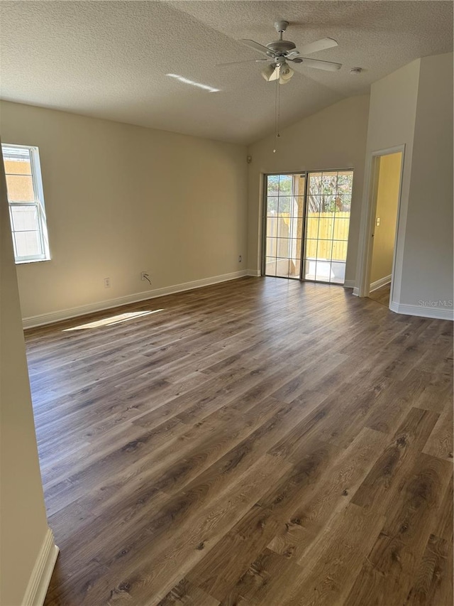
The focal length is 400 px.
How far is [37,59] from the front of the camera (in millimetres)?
3691

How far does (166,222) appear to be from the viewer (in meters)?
6.51

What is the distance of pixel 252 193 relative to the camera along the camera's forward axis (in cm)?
818

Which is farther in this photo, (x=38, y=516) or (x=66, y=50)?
(x=66, y=50)

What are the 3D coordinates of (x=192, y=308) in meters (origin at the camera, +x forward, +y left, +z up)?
(5.85, 0.50, -0.08)

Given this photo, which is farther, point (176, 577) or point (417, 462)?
point (417, 462)

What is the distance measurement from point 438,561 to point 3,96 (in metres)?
5.32

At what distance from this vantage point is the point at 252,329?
4785mm

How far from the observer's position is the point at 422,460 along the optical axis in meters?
2.36

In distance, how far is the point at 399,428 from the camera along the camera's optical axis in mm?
2680

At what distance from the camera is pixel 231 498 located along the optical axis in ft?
6.73

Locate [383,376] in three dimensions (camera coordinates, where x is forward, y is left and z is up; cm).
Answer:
(346, -135, -64)

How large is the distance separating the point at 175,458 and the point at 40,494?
2.90 feet

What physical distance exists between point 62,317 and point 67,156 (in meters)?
2.05

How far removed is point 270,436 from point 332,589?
1070 mm

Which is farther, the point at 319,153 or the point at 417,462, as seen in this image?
the point at 319,153

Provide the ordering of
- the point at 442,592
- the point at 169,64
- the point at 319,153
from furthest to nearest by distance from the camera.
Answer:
1. the point at 319,153
2. the point at 169,64
3. the point at 442,592

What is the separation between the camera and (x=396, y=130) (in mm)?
5371

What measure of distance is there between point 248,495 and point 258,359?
1.86 meters

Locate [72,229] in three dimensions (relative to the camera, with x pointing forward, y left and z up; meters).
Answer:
(5.22, 2.01, 0.95)

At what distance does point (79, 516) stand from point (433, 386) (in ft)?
9.13

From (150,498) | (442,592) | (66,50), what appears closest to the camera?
(442,592)

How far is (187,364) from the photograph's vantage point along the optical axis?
3807 millimetres
